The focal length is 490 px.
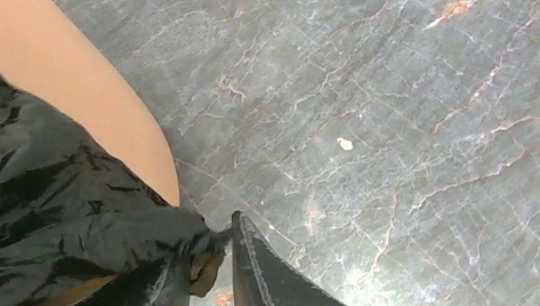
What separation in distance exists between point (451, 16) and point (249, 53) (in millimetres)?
133

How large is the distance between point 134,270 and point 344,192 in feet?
0.750

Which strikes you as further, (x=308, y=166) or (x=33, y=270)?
(x=308, y=166)

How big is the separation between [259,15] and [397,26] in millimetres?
93

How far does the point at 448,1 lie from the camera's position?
338 millimetres

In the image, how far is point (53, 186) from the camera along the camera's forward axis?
0.109 m

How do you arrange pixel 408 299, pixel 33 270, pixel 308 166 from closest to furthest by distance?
pixel 33 270 < pixel 408 299 < pixel 308 166

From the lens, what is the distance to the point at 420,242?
30.6 cm

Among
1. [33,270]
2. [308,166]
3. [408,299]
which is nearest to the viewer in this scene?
[33,270]

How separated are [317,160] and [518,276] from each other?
0.437 feet

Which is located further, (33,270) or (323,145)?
(323,145)

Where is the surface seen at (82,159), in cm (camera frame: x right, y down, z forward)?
(-4.6, 0.2, 11.7)

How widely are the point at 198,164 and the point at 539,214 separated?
0.686 ft

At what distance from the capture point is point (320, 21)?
34.5 centimetres

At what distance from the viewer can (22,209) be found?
0.342ft

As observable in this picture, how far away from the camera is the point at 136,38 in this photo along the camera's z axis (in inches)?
14.09

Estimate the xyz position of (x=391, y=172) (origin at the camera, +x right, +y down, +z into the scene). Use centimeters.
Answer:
(7.5, 1.3, 31.8)

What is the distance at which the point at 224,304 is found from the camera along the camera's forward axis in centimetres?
31.0

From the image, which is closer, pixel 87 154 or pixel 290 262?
pixel 87 154

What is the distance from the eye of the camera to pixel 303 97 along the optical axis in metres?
0.334

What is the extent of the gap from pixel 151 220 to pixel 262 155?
0.211 metres

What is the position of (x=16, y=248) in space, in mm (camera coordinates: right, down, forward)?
(-56, 21, 103)

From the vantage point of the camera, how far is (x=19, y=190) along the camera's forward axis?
104 mm
